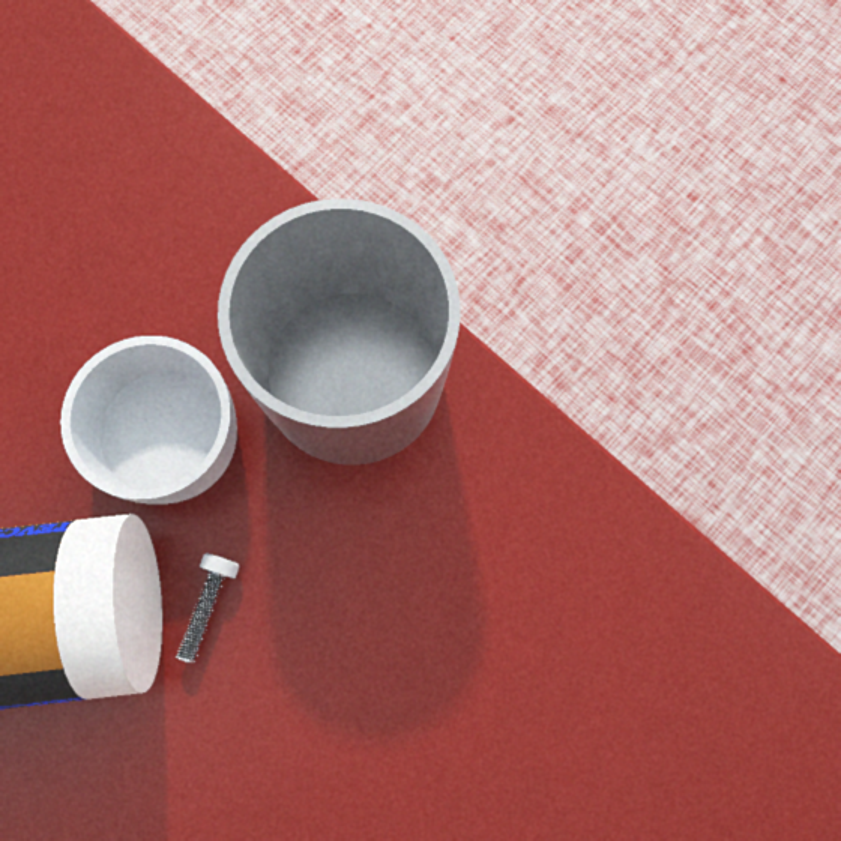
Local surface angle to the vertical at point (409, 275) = 2°
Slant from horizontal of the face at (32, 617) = 7°
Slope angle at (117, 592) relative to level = 88°
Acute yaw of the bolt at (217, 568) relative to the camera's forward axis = 14°
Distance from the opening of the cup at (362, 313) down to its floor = 5.7 cm
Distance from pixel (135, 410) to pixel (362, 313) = 7.9 cm
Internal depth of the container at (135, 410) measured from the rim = 2.2 cm
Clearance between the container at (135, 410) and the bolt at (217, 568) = 1.8 cm
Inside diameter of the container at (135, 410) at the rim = 4.5 cm
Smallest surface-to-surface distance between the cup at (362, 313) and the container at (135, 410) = 0.7 cm
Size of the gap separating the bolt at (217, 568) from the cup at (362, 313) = 4.1 cm
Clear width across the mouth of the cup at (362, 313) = 5.8 cm
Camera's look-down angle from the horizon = 76°
